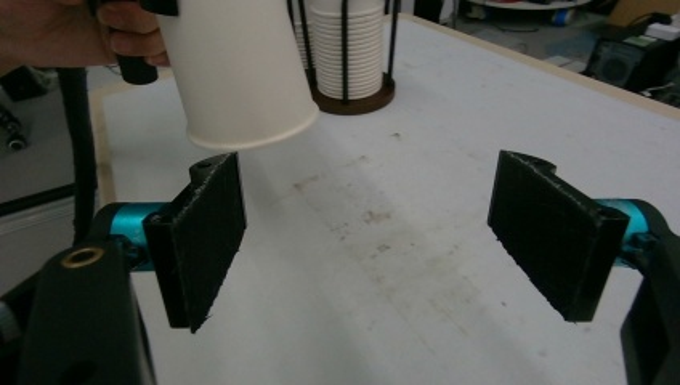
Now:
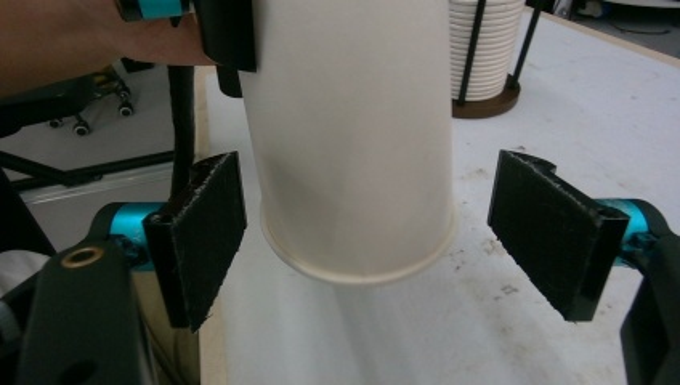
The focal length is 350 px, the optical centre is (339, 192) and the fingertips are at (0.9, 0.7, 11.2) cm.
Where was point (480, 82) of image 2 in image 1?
[358, 82]
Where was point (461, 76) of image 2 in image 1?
[341, 78]
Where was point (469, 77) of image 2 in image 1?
[347, 79]
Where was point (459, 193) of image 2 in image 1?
[344, 178]
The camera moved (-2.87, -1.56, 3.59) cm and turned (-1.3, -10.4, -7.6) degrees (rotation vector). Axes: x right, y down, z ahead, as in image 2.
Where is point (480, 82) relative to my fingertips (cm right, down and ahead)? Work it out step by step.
Match in image 1: (358, 82)
Lens distortion: small
With the camera's turn undone = (358, 82) rotated by (1.3, 10.4, 7.6) degrees = (439, 78)
Disparity in x = 439 − 480 = -41 px
Pixels from centre = 439 − 339 = 100 px
Depth = (focal length × move right − pixels from centre × move ahead) / disparity = (350 × (-2.87) − 100 × 3.59) / (-41) = (-1004.5 − 359) / (-41) = -1363.5 / (-41) = 33.3 cm
Right of the camera = (x − centre x) × depth / focal length = (480 − 339) × 33.3 / 350 = 13.4 cm
Down from the camera = (y − centre y) × depth / focal length = (82 − 192) × 33.3 / 350 = -10.5 cm
Offset = (right, down, depth) − fingertips = (13.4, -10.5, 33.3) − (0.9, 0.7, 11.2) = (12.5, -11.2, 22.1) cm
Between the fingers? no
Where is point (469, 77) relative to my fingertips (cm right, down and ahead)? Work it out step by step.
Match in image 1: (347, 79)
Lens distortion: small
With the camera's turn undone = (347, 79) rotated by (1.3, 10.4, 7.6) degrees = (428, 74)
Disparity in x = 428 − 469 = -41 px
Pixels from centre = 428 − 339 = 89 px
Depth = (focal length × move right − pixels from centre × move ahead) / disparity = (350 × (-2.87) − 89 × 3.59) / (-41) = (-1004.5 − 319.51) / (-41) = -1324.01 / (-41) = 32.3 cm
Right of the camera = (x − centre x) × depth / focal length = (469 − 339) × 32.3 / 350 = 12.0 cm
Down from the camera = (y − centre y) × depth / focal length = (77 − 192) × 32.3 / 350 = -10.6 cm
Offset = (right, down, depth) − fingertips = (12.0, -10.6, 32.3) − (0.9, 0.7, 11.2) = (11.1, -11.3, 21.1) cm
Between the fingers? no
